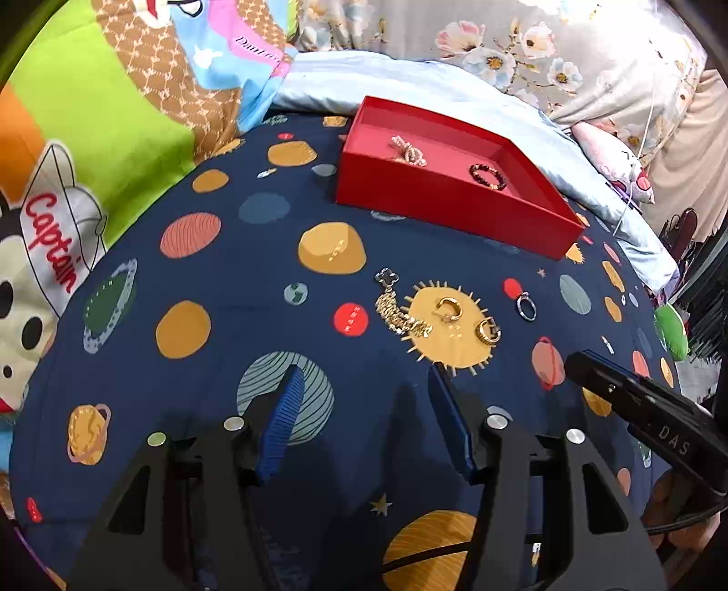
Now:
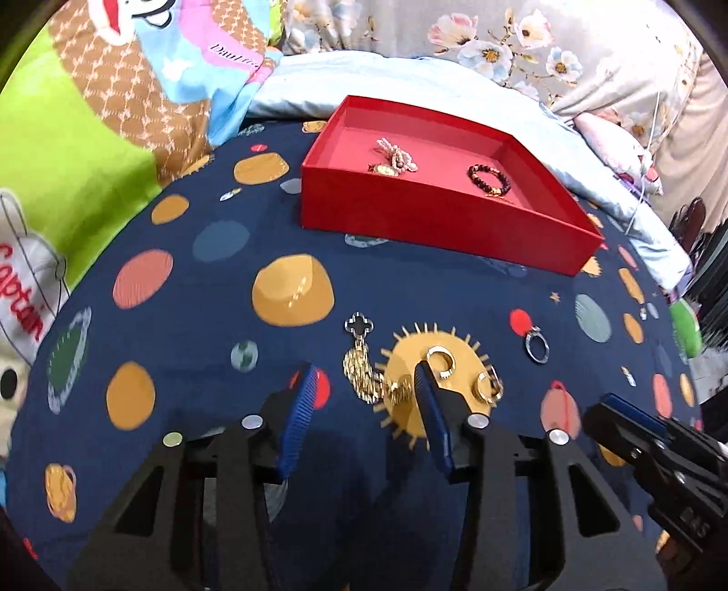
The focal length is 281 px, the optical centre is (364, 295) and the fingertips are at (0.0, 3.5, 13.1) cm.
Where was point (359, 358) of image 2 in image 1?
[389, 301]
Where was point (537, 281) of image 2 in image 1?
[527, 259]
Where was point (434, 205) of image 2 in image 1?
[445, 192]
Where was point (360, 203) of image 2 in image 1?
[386, 186]
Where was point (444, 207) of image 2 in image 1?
[453, 194]
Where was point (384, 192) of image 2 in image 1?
[406, 178]
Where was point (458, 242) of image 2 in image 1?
[462, 223]
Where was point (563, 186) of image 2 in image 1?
[554, 188]
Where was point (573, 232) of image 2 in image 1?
[557, 221]
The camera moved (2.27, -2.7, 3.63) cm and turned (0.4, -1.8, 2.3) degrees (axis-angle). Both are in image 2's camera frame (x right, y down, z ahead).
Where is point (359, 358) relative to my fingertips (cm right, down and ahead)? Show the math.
Match in image 1: (389, 301)
Lens distortion: small
Corrected for the turn = (389, 301) rotated by (-0.4, 1.8, -2.3) degrees = (398, 302)
Parallax in y = 302 - 358 = -56 px
Pixels from centre = 302 - 295 = 7 px
Depth = (focal length * move down - pixels from centre * move ahead) / parallax = (281 * (-2.7) - 7 * 3.63) / (-56) = (-758.7 - 25.41) / (-56) = -784.11 / (-56) = 14.0 cm
Right of the camera = (x - centre x) * depth / focal length = (359 - 364) * 14.0 / 281 = -0.2 cm
Down from the camera = (y - centre y) * depth / focal length = (358 - 295) * 14.0 / 281 = 3.1 cm
Offset = (right, down, depth) - fingertips = (-0.2, 3.1, 14.0) - (0.0, 3.5, 13.1) = (-0.2, -0.4, 0.9) cm
Between the fingers? maybe
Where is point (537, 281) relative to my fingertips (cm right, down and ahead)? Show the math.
Match in image 1: (527, 259)
Lens distortion: too large to triangulate
Depth by eye: about 18.9 cm
Right of the camera: about 13.5 cm
Down from the camera: about -1.1 cm
Offset = (right, down, depth) - fingertips = (13.5, -1.1, 18.9) - (0.0, 3.5, 13.1) = (13.5, -4.6, 5.8) cm
Between the fingers? no
